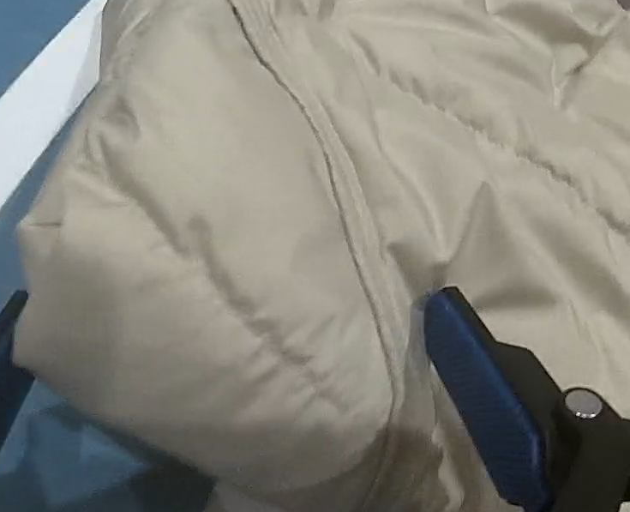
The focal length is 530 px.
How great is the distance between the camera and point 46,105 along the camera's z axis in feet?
0.557

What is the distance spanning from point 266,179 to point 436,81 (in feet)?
0.222

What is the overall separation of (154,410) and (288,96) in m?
0.077

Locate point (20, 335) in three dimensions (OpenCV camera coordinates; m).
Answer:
(-0.058, 0.018, 0.093)

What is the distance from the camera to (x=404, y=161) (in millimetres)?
129

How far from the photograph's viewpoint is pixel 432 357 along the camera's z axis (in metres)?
0.115

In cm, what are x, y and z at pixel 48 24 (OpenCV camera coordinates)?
(-10.9, -9.3, 18.0)

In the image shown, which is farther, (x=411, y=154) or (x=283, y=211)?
(x=411, y=154)

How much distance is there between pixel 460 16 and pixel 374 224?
86 mm

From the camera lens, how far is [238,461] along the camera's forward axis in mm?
109

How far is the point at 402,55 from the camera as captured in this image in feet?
0.473

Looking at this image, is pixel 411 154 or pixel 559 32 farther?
pixel 559 32

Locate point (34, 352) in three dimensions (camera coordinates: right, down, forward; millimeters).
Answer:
(-56, 22, 95)

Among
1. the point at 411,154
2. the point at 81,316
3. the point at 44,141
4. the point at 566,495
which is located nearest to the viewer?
the point at 566,495

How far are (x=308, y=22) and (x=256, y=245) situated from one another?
0.071m

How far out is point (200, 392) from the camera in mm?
102

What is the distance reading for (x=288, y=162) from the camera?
0.374 feet

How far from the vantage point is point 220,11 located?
118 millimetres

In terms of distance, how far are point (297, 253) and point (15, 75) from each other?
14.1cm

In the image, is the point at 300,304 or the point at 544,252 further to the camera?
the point at 544,252

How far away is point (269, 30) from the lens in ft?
0.407

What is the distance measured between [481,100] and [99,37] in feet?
0.491

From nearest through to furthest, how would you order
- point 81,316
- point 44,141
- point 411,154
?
point 81,316 → point 411,154 → point 44,141
